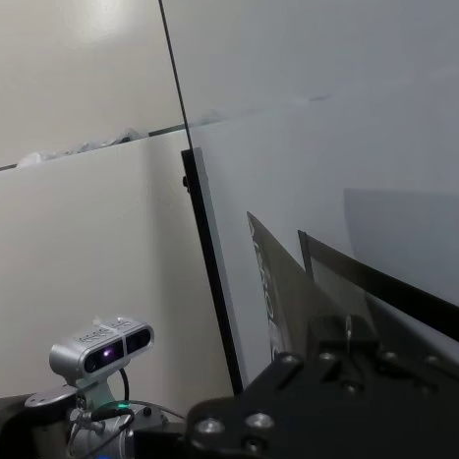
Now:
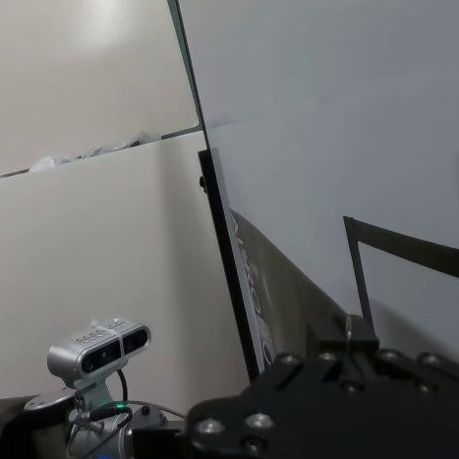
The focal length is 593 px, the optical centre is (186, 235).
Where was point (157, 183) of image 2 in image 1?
[143, 181]
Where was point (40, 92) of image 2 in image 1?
[29, 87]
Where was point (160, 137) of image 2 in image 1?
[148, 134]
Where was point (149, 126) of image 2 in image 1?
[137, 123]
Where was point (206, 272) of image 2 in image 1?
[191, 272]
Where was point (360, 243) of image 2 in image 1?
[312, 259]
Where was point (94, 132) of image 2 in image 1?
[83, 128]
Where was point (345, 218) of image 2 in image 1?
[299, 232]
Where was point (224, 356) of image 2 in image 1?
[208, 355]
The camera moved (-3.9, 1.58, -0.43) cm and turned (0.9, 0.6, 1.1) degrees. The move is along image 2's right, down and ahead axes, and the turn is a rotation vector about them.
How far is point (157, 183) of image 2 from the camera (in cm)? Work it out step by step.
In image 1: (143, 181)
Lens distortion: small
Without the rotation = (143, 181) rotated by (-0.9, -0.6, -1.1) degrees = (136, 191)
Shift in x = 136 - 157 = -21 px
Pixels from centre = 136 - 186 = -50 px
Depth = (focal length * move right - pixels from centre * move ahead) / shift = (593 * (-3.9) - (-50) * (-0.43)) / (-21) = (-2312.7 - 21.5) / (-21) = -2334.2 / (-21) = 111.2 cm
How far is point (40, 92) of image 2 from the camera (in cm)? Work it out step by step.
In image 1: (29, 87)
Lens distortion: small
Without the rotation = (29, 87) rotated by (-0.9, -0.6, -1.1) degrees = (20, 100)
Shift in x = 20 - 40 = -20 px
Pixels from centre = 20 - 186 = -166 px
Depth = (focal length * move right - pixels from centre * move ahead) / shift = (593 * (-3.9) - (-166) * (-0.43)) / (-20) = (-2312.7 - 71.38) / (-20) = -2384.08 / (-20) = 119.2 cm
